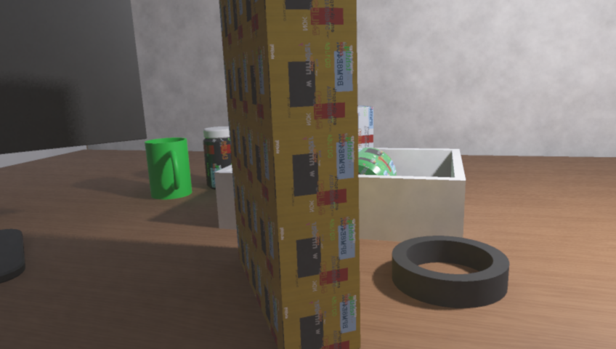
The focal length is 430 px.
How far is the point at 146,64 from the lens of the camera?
1221 millimetres

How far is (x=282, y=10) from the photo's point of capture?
0.797 feet

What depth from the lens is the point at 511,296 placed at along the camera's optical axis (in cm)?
36.9

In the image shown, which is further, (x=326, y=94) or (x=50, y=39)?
(x=50, y=39)

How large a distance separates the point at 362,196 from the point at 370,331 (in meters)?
0.197

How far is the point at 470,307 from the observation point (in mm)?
353

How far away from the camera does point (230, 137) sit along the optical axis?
0.430m

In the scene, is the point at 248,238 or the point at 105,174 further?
the point at 105,174

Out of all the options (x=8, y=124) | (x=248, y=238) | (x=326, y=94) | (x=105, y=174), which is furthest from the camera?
(x=105, y=174)

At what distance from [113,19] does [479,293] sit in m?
0.495

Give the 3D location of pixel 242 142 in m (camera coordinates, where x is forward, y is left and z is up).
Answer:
(0.362, 0.054, 0.026)

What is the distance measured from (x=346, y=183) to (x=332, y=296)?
7.7 cm

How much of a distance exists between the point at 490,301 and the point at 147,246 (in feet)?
1.232

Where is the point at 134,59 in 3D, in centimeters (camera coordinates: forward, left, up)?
(53.8, 21.6, 14.3)

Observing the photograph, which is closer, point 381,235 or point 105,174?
point 381,235

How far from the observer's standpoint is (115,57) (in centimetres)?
52.6

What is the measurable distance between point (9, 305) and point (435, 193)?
16.75 inches

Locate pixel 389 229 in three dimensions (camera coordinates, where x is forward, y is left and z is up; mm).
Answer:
(498, -94, -63)

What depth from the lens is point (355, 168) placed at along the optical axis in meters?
0.277

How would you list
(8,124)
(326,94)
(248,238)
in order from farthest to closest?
(8,124) > (248,238) > (326,94)

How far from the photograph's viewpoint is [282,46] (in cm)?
24.7

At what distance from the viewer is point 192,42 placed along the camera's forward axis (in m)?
1.166

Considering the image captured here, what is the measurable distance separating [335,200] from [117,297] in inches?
9.54
